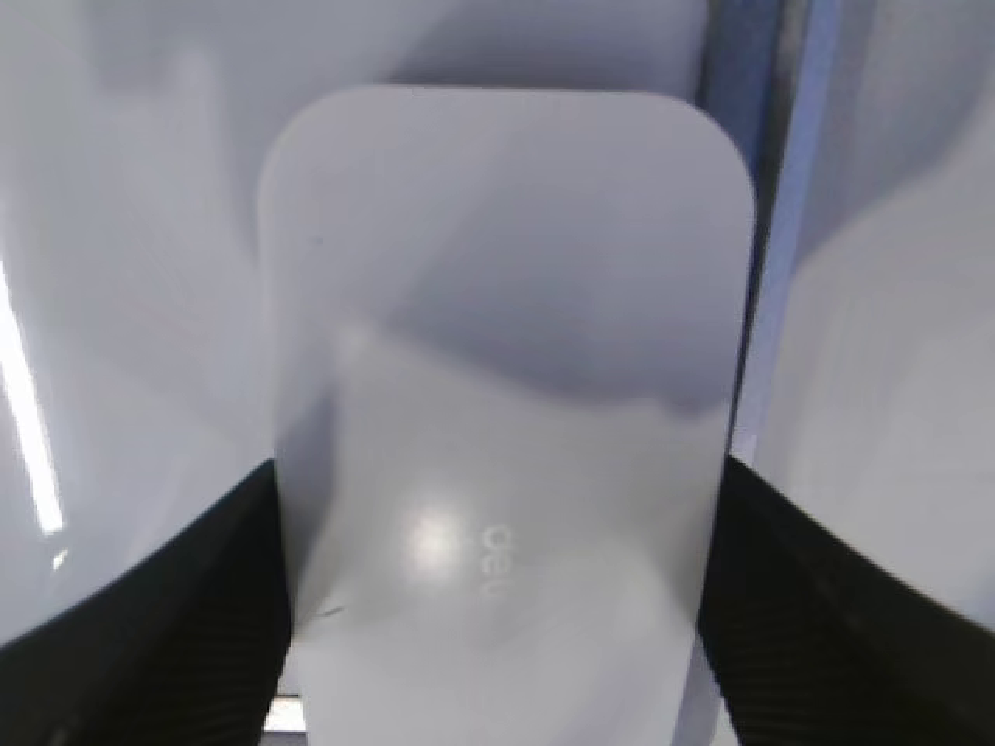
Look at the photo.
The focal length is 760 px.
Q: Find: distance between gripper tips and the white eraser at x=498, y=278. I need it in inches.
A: 1.7 in
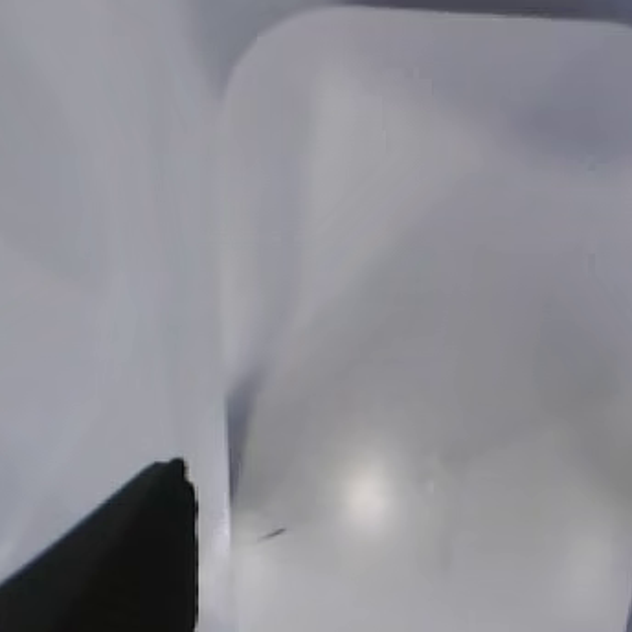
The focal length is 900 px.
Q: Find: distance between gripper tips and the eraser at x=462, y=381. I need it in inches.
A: 0.7 in
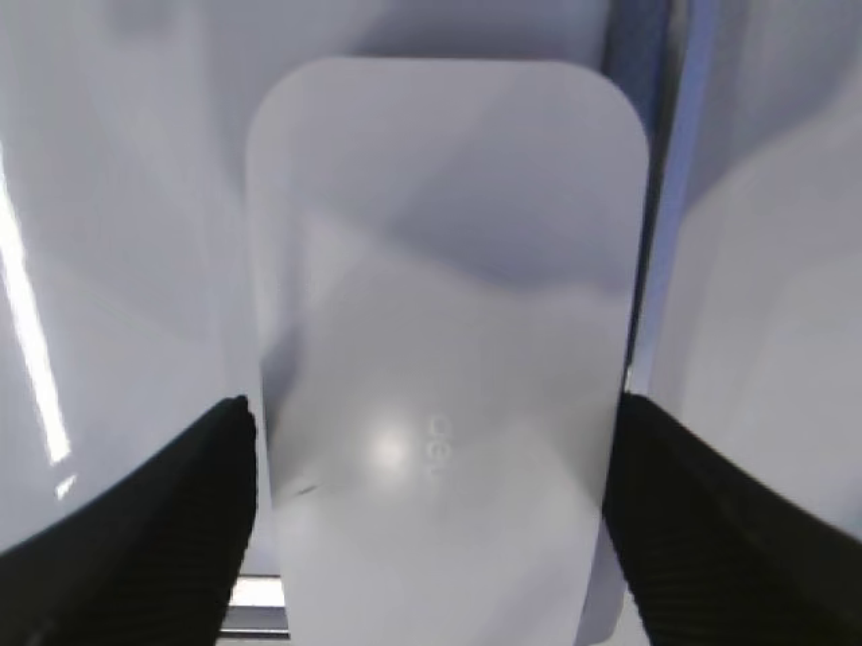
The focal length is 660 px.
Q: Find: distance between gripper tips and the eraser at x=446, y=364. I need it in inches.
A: 0.7 in
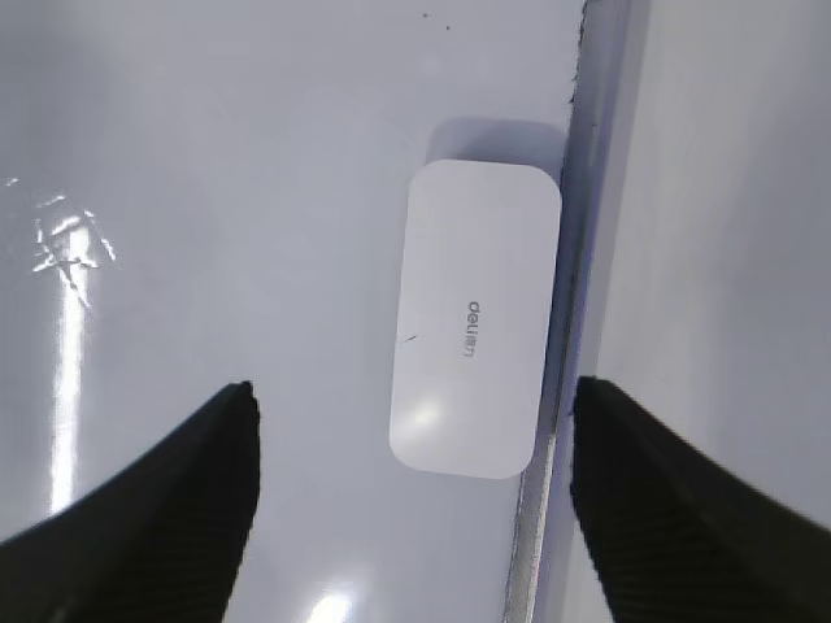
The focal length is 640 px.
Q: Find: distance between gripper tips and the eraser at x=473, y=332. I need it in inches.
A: 5.6 in
